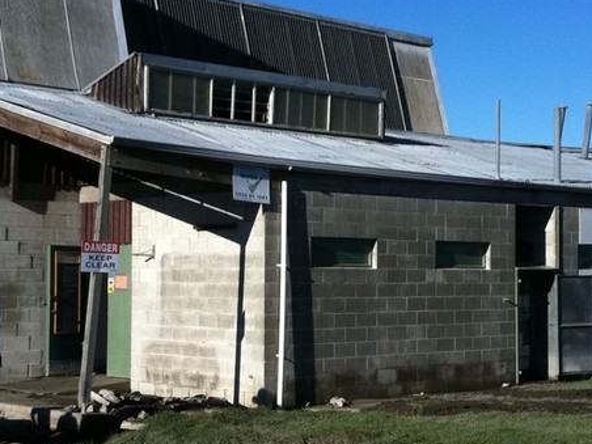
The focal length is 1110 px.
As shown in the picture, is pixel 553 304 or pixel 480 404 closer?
pixel 480 404

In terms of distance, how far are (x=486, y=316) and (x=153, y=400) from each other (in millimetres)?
5913

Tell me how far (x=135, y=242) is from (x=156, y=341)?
1659 mm

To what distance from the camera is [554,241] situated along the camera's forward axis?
1831 cm

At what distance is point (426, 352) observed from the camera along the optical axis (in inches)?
647

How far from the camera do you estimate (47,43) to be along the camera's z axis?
61.8 feet

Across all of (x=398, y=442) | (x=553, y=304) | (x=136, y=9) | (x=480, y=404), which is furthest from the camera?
(x=136, y=9)

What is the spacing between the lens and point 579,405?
1500cm

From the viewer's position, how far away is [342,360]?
15.3 meters

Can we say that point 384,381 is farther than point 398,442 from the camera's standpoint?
Yes

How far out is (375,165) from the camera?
1603cm

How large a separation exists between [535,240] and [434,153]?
2.55 m

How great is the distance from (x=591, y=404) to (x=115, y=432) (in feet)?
21.8

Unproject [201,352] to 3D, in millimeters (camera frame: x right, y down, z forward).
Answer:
(-1334, 1847, 15667)

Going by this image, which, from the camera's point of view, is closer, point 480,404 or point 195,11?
point 480,404

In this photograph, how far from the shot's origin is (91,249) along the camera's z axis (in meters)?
12.7

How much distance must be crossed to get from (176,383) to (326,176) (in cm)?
376

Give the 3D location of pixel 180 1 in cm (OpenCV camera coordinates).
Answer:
(-247, -470, 2399)

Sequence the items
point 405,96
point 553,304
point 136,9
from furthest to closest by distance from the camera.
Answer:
point 405,96, point 136,9, point 553,304

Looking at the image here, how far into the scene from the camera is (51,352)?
17624mm

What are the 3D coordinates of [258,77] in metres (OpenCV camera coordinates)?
(-0.60, -2.35, 18.26)

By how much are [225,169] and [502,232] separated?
5275mm

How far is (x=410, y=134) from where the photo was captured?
79.2 feet
